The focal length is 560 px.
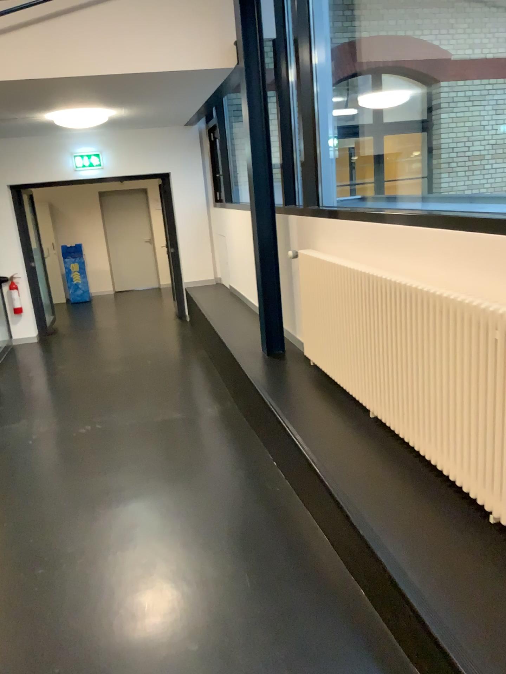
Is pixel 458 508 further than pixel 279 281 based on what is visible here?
No

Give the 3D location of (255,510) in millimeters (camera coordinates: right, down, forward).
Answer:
(20, 940, 2916)

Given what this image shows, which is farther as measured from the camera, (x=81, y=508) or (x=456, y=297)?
(x=81, y=508)

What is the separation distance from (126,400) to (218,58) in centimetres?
288

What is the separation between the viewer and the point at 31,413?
4859mm

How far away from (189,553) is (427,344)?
4.66 feet

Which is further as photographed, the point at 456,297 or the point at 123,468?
the point at 123,468

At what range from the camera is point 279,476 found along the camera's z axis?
323cm

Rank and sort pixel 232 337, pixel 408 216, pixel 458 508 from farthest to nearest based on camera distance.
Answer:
pixel 232 337 → pixel 408 216 → pixel 458 508

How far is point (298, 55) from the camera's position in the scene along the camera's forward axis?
12.5 ft

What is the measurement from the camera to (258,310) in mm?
4453

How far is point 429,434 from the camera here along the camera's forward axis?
233cm

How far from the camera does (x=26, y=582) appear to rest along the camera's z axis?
8.15 feet

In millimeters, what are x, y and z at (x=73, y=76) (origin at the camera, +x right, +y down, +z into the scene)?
(-1232, -1754, 3891)

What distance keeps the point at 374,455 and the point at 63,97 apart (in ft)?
12.2

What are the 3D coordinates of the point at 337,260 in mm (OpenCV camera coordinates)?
(479, -387, 3152)

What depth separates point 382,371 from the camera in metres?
2.70

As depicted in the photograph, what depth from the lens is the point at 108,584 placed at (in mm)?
2406

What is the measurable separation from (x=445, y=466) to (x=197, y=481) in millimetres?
1593

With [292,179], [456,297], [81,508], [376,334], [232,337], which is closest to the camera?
[456,297]

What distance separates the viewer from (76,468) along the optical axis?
12.1 feet

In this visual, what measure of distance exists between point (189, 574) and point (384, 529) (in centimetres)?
88

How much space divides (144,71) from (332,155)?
57.0 inches
